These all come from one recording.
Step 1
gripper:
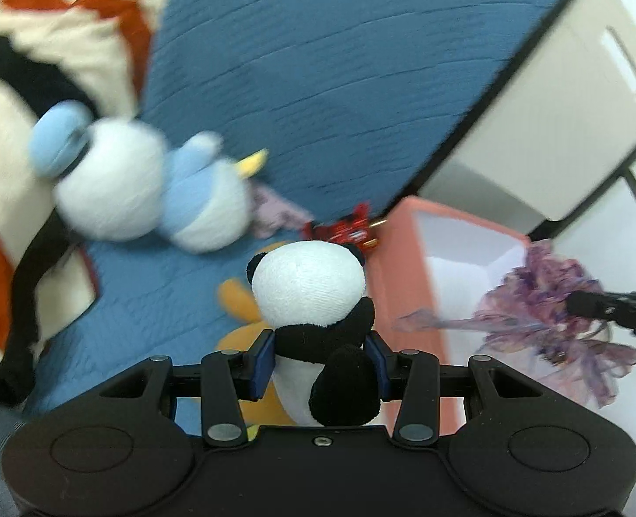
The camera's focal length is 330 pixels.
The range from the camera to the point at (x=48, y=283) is 26.9 cm.
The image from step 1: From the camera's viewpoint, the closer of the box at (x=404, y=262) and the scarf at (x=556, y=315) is the scarf.
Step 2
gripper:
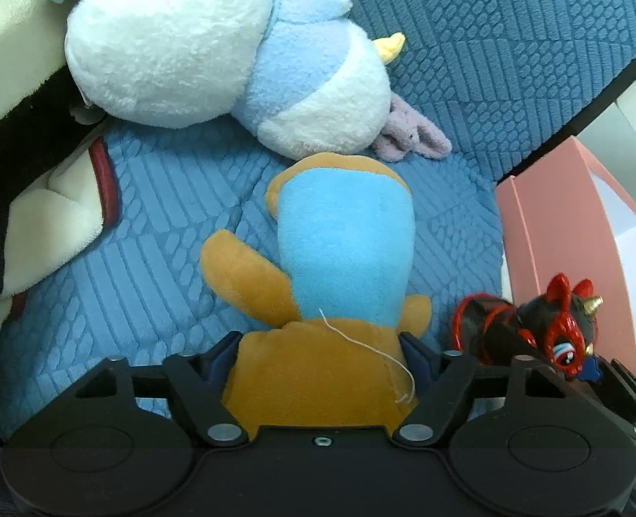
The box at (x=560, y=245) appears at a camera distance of 25.0 cm.
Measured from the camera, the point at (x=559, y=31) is 17.5 cm away.
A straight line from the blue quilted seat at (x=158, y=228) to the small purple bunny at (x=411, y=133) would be 22.0 cm long.
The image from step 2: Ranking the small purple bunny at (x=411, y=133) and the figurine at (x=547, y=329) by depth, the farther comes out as the small purple bunny.
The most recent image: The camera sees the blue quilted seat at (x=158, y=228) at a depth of 19.5 cm.
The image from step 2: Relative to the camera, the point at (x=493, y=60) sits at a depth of 23.0 cm.
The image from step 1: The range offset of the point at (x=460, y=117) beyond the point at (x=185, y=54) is 8.3 cm.
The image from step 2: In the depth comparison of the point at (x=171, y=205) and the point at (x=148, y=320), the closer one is the point at (x=148, y=320).
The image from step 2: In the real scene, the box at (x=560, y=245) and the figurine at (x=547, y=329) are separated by 15.9 cm, point to point.
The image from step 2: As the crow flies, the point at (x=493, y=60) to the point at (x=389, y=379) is 28.9 cm.
